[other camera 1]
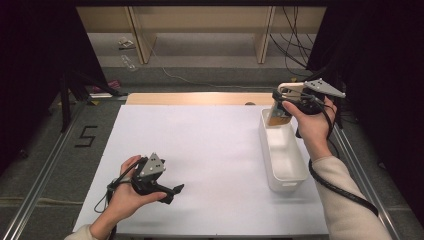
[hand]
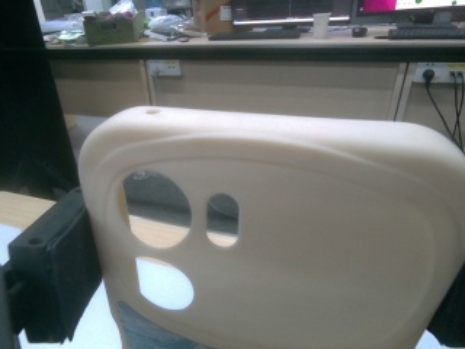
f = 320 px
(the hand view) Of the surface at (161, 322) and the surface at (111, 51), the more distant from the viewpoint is the surface at (111, 51).
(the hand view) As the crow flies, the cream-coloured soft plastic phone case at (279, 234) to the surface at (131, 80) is 177.7 centimeters.
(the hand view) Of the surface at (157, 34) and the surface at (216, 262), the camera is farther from the surface at (157, 34).
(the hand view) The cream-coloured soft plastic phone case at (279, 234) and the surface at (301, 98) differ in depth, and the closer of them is the cream-coloured soft plastic phone case at (279, 234).
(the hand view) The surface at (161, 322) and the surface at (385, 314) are 5.5 centimeters apart.
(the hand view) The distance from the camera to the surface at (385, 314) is 7.1 centimeters.
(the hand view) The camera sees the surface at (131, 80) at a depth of 167.2 centimeters.
